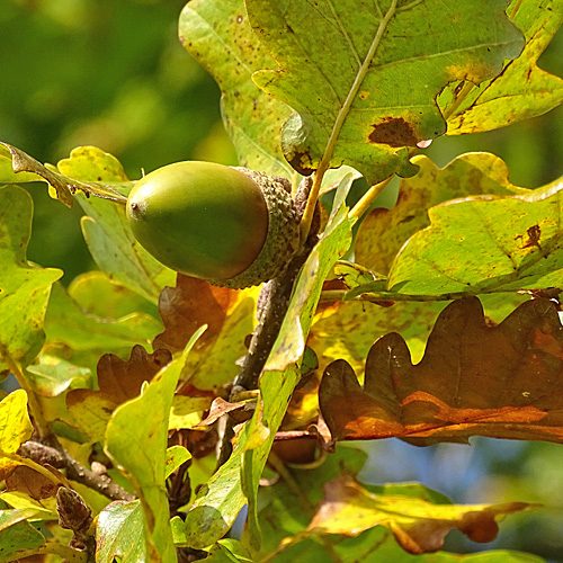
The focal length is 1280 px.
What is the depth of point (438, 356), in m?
0.210
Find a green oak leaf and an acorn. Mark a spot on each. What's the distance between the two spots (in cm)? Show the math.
Green oak leaf: at (273, 392), depth ≈ 18.6 cm
Acorn: at (216, 222), depth ≈ 20.5 cm
Offset in the image plane ≈ 2.7 cm
Depth offset = 20.5 − 18.6 = 1.9 cm
Straight-line distance = √(offset in the image plane² + depth offset²) = √(2.7² + 1.9²) = 3.3 cm
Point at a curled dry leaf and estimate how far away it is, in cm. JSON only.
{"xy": [404, 517], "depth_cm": 25.2}
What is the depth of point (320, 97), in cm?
20.2
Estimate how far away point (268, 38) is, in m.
0.198
